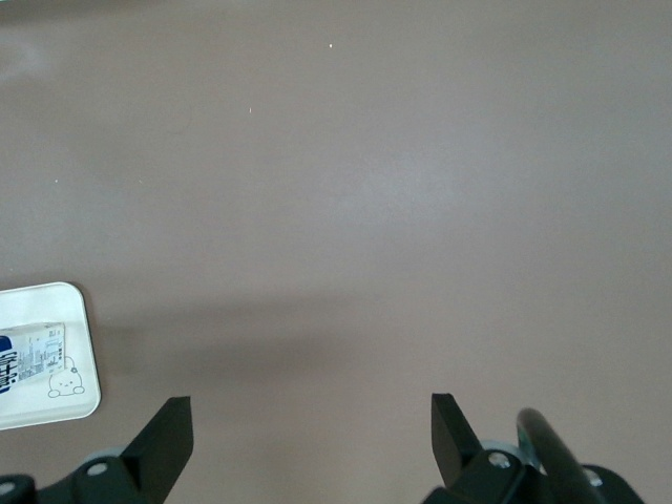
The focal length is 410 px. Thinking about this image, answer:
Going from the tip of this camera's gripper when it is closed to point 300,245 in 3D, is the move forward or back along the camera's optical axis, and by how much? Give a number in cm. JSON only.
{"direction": "forward", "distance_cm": 46.6}

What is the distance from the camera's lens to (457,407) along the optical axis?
13.3cm

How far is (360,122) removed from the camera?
0.62 meters

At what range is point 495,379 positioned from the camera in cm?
63.3

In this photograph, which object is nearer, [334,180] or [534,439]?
[534,439]

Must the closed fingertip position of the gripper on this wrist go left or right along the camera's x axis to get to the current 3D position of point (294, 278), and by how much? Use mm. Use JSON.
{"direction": "left", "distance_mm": 58}

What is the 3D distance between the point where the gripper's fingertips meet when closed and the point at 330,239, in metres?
0.47

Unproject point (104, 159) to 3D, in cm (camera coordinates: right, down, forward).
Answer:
(-36.6, -14.8, 63.0)

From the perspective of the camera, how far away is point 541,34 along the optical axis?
23.70 inches

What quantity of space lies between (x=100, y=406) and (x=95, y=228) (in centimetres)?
28.8

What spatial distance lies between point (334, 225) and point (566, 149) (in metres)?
0.37

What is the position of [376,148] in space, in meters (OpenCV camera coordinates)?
(0.057, -0.160, 0.618)

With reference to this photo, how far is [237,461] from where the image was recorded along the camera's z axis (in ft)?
2.13

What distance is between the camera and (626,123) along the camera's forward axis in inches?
23.87

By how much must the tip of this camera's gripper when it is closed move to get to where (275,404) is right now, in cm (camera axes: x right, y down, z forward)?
(-8.9, 18.0, 48.0)

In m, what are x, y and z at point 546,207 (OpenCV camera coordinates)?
(0.317, -0.071, 0.616)

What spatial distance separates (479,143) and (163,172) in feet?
1.60

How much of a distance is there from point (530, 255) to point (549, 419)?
261mm

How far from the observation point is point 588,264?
619mm

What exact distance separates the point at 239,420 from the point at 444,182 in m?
0.49

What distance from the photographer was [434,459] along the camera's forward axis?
0.64 m

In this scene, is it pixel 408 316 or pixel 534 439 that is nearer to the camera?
pixel 534 439

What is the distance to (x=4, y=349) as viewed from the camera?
1.717ft

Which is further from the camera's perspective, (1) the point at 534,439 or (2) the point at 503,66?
(2) the point at 503,66

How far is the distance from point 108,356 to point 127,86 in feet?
1.40
